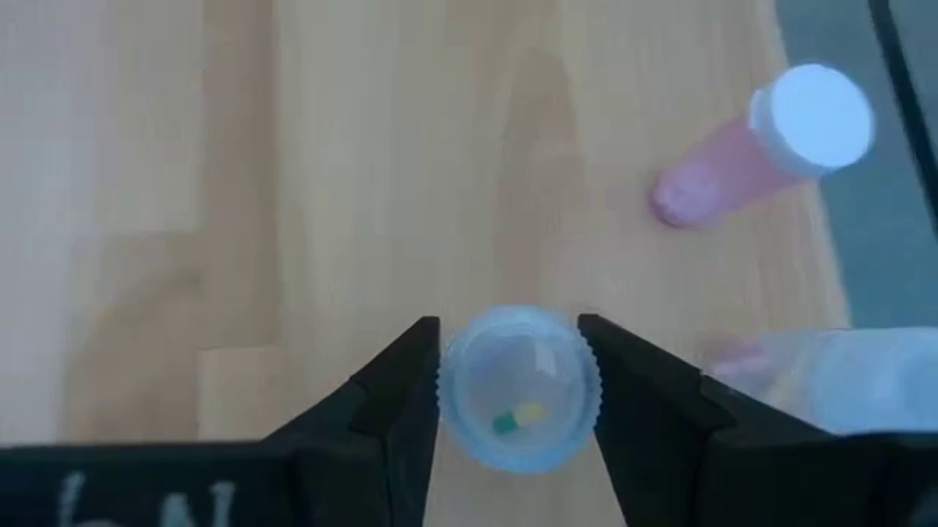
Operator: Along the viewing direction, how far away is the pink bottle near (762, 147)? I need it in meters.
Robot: 0.12 m
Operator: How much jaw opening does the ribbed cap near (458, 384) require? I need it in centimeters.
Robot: 3 cm
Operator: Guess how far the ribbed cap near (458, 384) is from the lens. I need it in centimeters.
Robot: 9 cm
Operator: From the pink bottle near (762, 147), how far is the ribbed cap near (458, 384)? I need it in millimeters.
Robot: 98 mm
